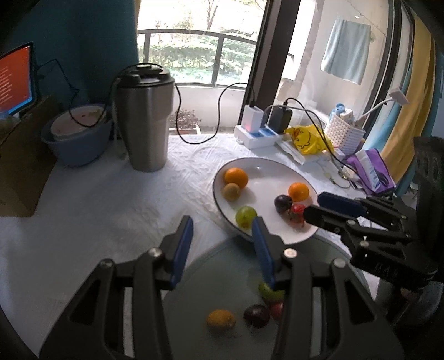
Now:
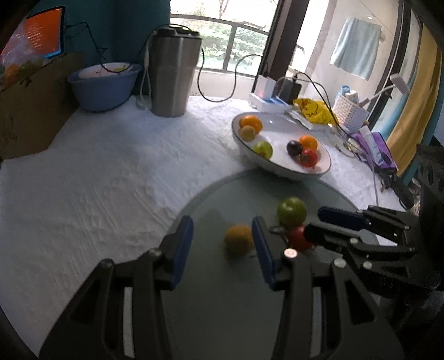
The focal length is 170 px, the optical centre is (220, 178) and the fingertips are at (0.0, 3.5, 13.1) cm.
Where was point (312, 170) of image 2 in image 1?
[301, 226]
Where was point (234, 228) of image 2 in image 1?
[215, 313]
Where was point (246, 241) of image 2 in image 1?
[226, 326]
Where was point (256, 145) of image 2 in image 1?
[239, 213]
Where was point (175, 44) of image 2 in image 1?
[142, 96]
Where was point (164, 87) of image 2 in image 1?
[138, 143]
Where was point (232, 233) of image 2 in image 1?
[214, 318]
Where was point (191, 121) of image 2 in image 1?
[172, 177]
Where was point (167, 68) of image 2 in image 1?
[137, 123]
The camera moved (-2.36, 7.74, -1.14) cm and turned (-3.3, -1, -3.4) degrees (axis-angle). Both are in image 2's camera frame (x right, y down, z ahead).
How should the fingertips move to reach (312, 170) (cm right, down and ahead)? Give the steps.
In image 1: (301, 226)
Lens distortion: too large to triangulate
Estimated depth ≈ 23.9 cm
Right of the camera ≈ 14.4 cm
Down from the camera ≈ -1.3 cm
Offset = (right, down, depth) - fingertips = (14.4, -1.3, 23.9) - (0.0, 3.5, 13.1) = (14.4, -4.8, 10.8) cm
Between the fingers? no
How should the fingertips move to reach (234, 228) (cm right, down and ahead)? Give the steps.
In image 1: (215, 313)
Lens distortion: too large to triangulate
Estimated depth ≈ 13.6 cm
Right of the camera = (x - centre x) · depth / focal length = (234 - 220) · 13.6 / 170 = 1.1 cm
Down from the camera = (y - centre y) · depth / focal length = (228 - 178) · 13.6 / 170 = 4.0 cm
Offset = (right, down, depth) - fingertips = (1.1, 4.0, 13.6) - (0.0, 3.5, 13.1) = (1.1, 0.5, 0.5) cm
Between the fingers? yes
